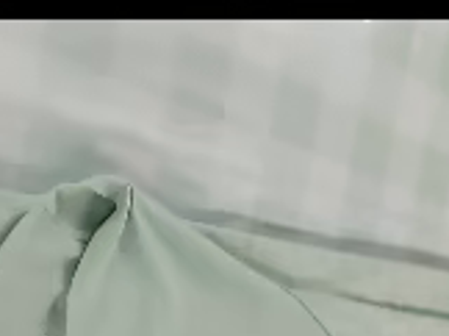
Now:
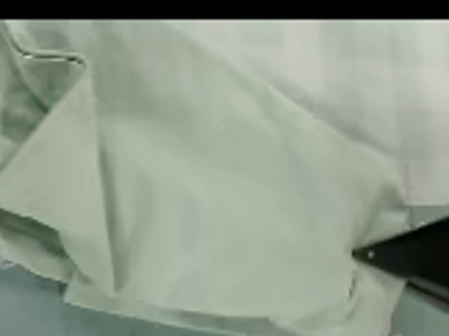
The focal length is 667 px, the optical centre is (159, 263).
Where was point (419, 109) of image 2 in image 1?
out of view
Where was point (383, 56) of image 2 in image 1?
out of view
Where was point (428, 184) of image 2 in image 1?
out of view
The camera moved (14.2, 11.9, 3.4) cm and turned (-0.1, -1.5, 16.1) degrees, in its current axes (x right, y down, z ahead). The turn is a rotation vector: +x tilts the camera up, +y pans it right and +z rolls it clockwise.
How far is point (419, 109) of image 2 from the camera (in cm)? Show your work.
In image 1: out of view, so can't triangulate
Estimated depth ≈ 54.4 cm
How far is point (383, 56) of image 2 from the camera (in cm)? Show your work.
In image 1: out of view, so can't triangulate
Estimated depth ≈ 52.5 cm
